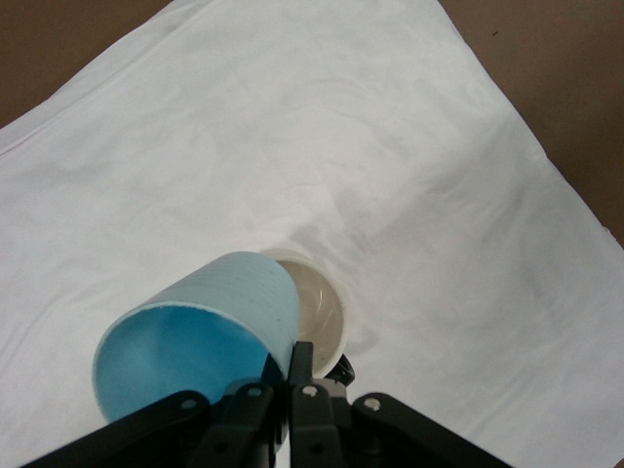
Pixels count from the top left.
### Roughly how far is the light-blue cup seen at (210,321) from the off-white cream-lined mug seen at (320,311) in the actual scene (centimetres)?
11.7 cm

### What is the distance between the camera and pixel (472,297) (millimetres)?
351 mm

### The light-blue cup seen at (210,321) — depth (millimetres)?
213 mm

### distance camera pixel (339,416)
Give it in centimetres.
10.9 cm

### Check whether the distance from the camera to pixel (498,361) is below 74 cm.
yes

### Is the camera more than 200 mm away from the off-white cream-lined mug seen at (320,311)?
yes

